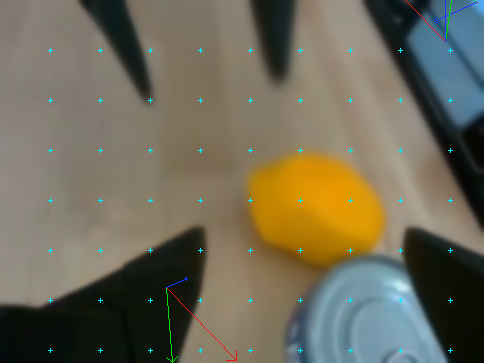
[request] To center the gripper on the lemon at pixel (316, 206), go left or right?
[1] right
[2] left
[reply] [1]
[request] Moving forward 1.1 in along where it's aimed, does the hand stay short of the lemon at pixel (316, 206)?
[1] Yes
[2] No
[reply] [1]
